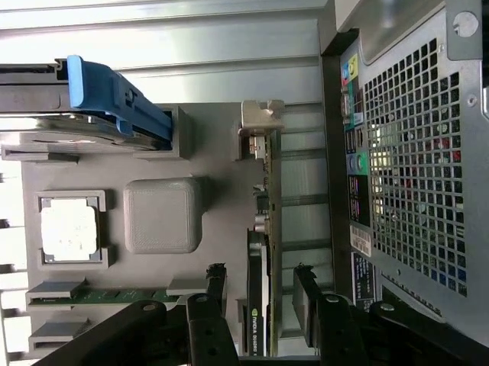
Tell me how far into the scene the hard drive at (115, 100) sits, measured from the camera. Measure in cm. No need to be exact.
11

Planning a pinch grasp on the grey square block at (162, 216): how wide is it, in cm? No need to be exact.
3

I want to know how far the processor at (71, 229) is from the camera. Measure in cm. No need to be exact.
24

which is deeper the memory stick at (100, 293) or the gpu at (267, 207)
memory stick

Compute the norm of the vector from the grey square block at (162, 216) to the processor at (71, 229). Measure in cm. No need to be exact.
17

